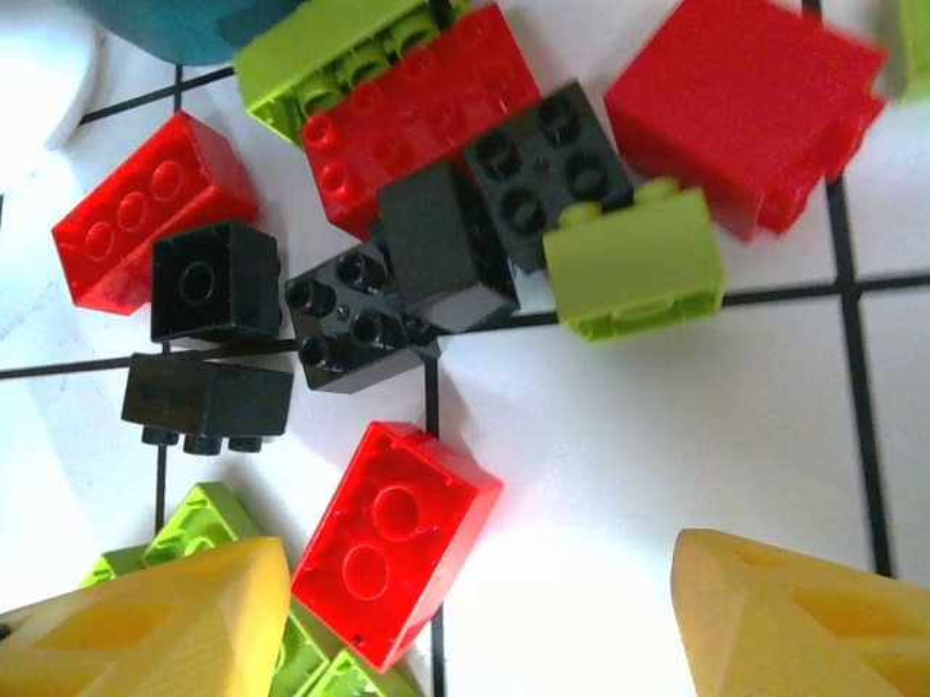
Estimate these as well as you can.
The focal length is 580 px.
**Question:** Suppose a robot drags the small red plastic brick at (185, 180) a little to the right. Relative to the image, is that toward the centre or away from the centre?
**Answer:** toward the centre

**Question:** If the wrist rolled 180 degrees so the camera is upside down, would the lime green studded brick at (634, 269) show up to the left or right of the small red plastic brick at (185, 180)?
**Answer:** left

